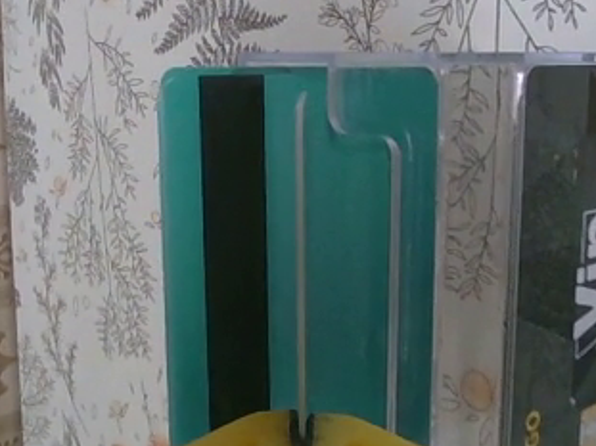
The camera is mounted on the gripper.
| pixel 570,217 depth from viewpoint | 14.2 cm |
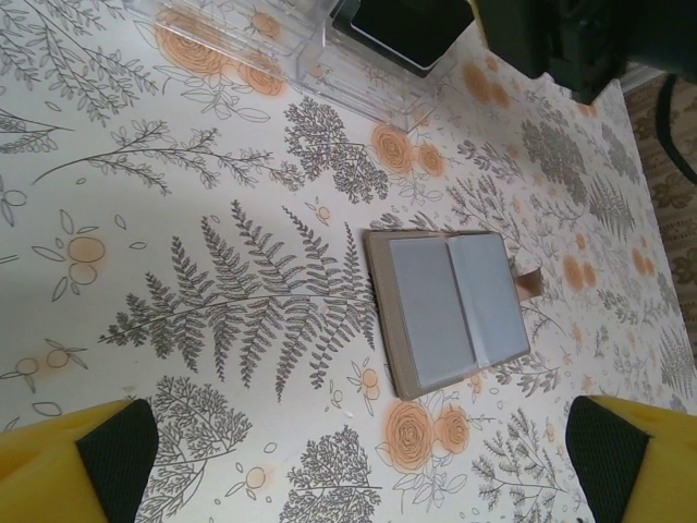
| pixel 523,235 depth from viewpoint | 39.8 cm |
